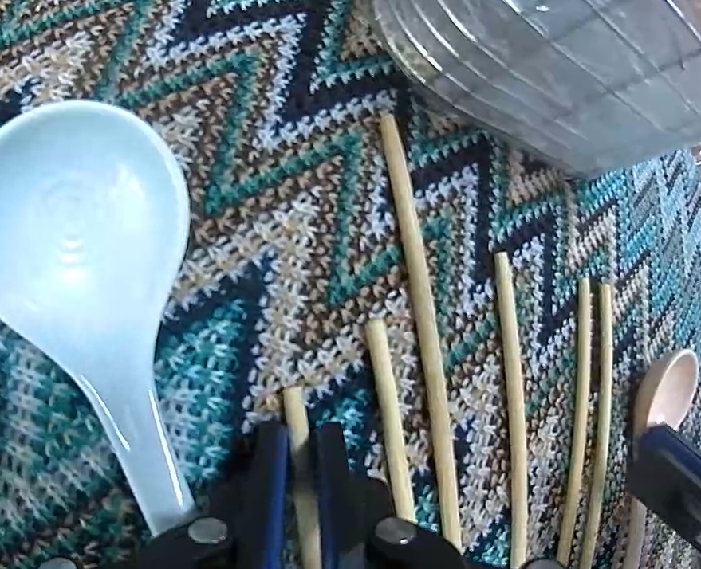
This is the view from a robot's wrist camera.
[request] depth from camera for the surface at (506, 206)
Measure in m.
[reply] 0.176
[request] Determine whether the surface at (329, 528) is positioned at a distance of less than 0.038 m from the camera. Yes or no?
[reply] No
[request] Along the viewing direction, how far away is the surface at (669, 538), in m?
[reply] 0.219
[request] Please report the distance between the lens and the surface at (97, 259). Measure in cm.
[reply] 9.2
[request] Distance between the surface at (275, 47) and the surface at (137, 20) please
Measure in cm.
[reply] 4.3
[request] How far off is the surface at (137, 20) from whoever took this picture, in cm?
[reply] 11.6
